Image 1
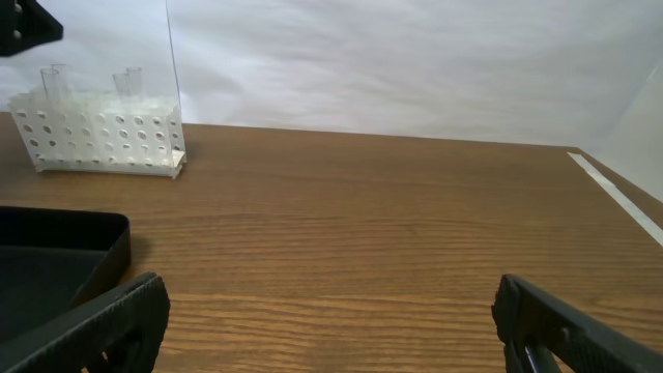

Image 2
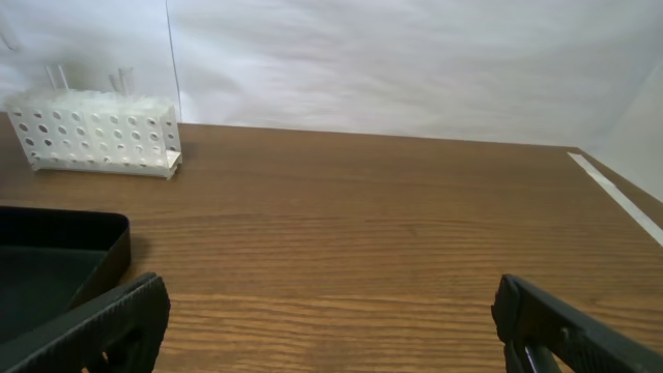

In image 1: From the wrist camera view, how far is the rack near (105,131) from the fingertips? ~0.434 m
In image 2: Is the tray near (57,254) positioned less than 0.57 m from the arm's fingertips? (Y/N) Y
